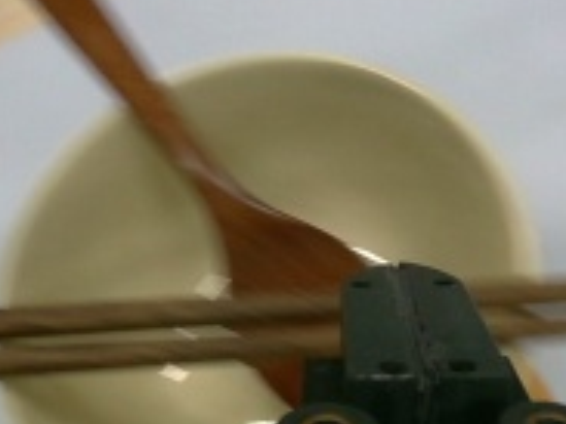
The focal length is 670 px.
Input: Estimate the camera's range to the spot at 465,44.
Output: approximately 9.9 inches
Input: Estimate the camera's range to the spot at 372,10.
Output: approximately 10.5 inches
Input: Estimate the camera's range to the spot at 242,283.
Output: approximately 6.7 inches
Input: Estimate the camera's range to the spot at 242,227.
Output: approximately 6.8 inches
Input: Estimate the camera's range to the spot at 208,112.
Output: approximately 7.2 inches
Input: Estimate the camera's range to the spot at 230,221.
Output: approximately 6.8 inches
